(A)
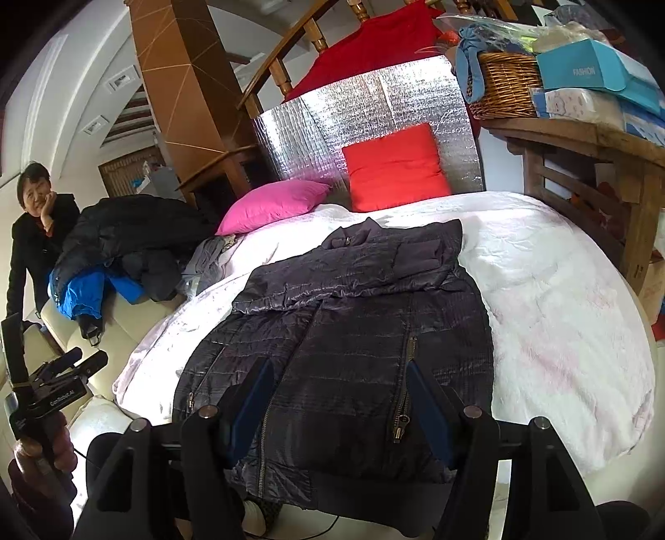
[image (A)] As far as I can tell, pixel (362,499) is 20.2 cm from the camera.
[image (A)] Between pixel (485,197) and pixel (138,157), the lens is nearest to pixel (485,197).
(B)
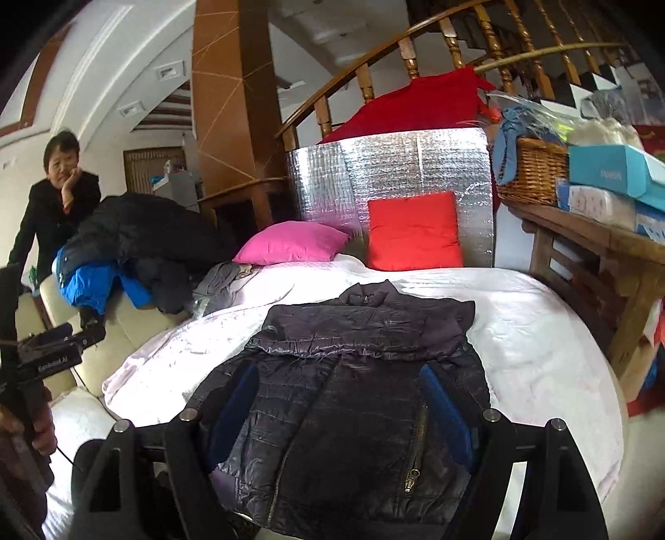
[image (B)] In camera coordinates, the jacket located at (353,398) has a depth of 37.6 cm.
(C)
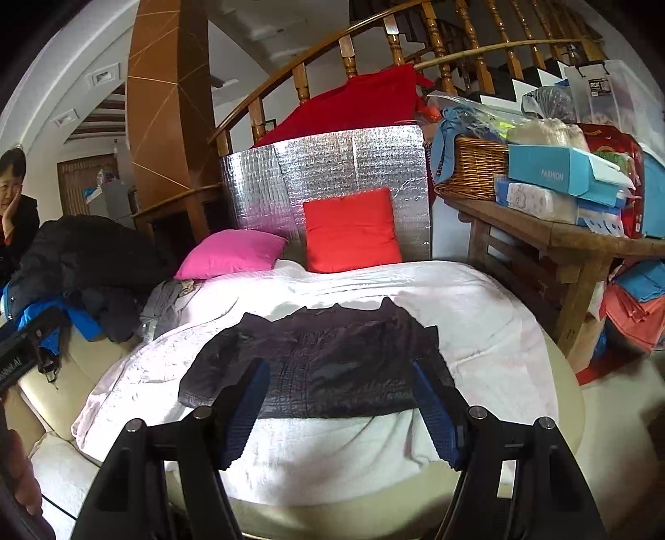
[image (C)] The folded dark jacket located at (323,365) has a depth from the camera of 46.7 cm.
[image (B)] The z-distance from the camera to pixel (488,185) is 93.3 cm.
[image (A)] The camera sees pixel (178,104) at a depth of 84.4 cm.
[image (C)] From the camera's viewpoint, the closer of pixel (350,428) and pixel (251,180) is pixel (350,428).
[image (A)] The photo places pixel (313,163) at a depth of 114.3 cm.
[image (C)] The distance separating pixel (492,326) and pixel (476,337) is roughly 6.6 cm.
